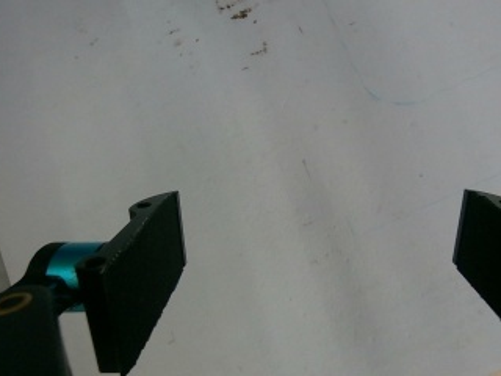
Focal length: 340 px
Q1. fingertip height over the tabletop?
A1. 13.6 cm

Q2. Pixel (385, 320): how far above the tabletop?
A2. 0.0 cm

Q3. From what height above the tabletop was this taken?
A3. 24.9 cm

